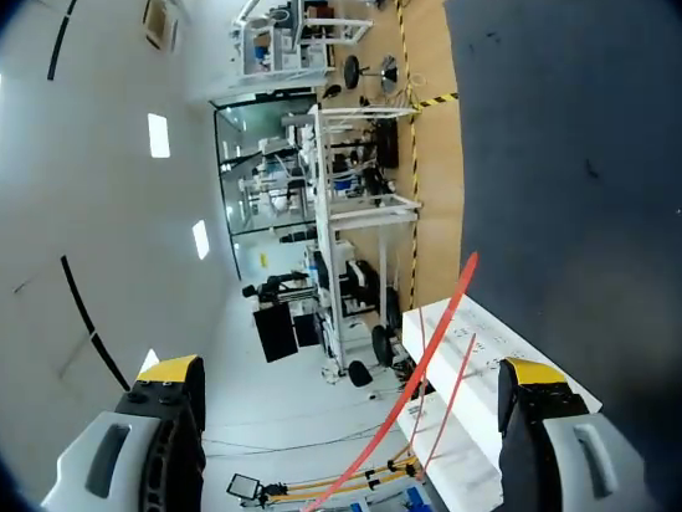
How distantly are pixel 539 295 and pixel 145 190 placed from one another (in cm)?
341.8

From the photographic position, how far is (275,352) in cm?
249.7

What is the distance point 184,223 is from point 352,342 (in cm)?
310.8

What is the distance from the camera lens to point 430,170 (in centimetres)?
168.1

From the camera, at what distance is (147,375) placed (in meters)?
0.065

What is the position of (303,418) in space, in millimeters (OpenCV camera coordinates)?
(-437, 1828, 2535)

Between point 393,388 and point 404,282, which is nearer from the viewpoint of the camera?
point 404,282

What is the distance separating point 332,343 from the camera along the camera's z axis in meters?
2.368

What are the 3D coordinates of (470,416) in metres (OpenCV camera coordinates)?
(0.131, 0.168, 0.210)

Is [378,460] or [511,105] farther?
[378,460]

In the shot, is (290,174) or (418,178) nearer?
(418,178)

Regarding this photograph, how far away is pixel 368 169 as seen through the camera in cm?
266.7

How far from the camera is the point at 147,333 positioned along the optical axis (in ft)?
6.942

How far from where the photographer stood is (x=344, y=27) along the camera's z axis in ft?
7.916

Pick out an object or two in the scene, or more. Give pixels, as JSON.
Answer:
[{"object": "red tape", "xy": [424, 365]}, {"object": "white blocks", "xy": [475, 443]}]

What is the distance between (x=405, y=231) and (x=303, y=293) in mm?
1593

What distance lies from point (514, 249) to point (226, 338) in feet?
15.035

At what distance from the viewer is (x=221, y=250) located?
521.7 cm
